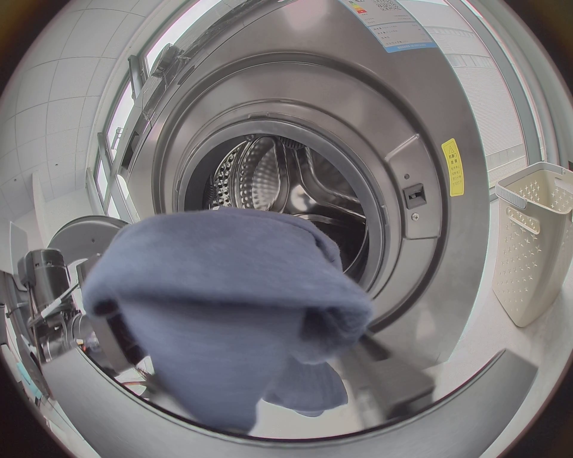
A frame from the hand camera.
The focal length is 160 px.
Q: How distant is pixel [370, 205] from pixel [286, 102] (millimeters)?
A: Roughly 136 mm.
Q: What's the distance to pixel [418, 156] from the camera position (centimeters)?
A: Roughly 11.1 cm.
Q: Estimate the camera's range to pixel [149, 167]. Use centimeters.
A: Roughly 21.7 cm.
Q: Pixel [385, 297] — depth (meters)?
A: Roughly 0.181 m.
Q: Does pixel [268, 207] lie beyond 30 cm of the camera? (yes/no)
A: Yes.
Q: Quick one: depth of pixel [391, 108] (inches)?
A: Roughly 4.0 in.
